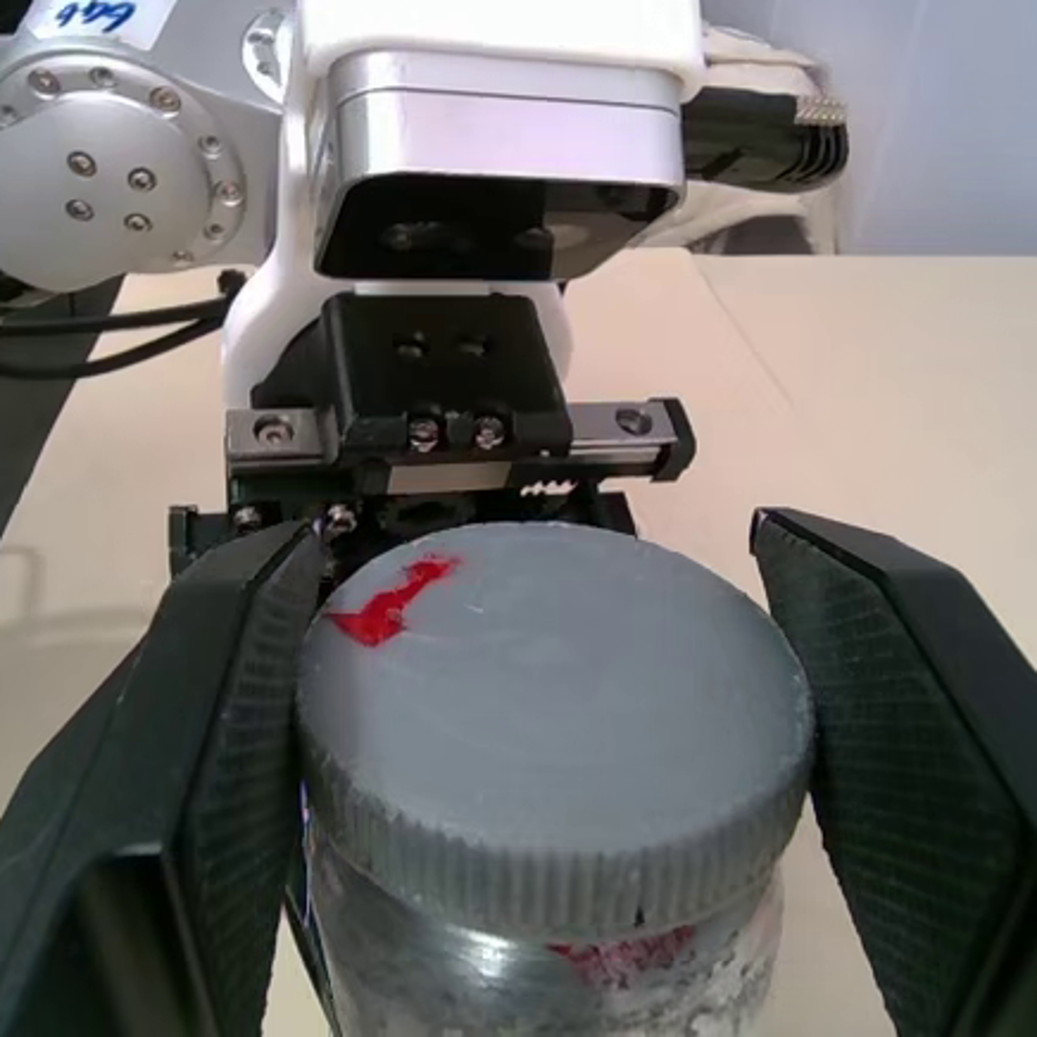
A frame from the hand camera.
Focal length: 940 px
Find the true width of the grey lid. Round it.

4 centimeters

